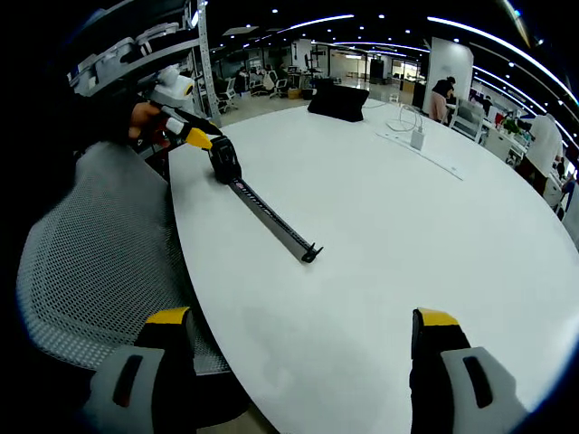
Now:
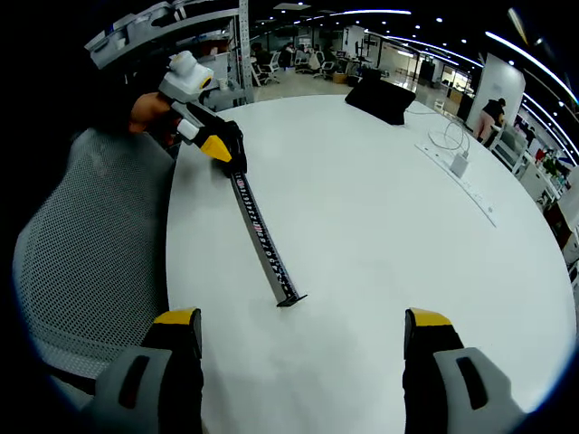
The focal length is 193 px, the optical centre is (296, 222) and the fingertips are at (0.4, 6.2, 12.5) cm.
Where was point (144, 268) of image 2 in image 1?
[155, 266]
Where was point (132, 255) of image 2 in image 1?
[143, 256]
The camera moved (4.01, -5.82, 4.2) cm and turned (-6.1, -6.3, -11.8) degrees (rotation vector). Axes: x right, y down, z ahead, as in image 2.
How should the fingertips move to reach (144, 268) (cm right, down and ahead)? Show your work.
Match in image 1: (155, 266)
Lens distortion: too large to triangulate
Depth ≈ 19.6 cm
Right of the camera ≈ -20.8 cm
Down from the camera ≈ 6.2 cm
From the fingertips = (right, down, depth) - fingertips = (-20.8, 6.2, 19.6) - (0.4, 6.2, 12.5) = (-21.2, 0.0, 7.1) cm
Between the fingers? no
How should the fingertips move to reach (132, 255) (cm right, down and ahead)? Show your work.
Match in image 1: (143, 256)
Lens distortion: too large to triangulate
Depth ≈ 18.4 cm
Right of the camera ≈ -21.9 cm
Down from the camera ≈ 4.4 cm
From the fingertips = (right, down, depth) - fingertips = (-21.9, 4.4, 18.4) - (0.4, 6.2, 12.5) = (-22.3, -1.8, 5.9) cm
Between the fingers? no
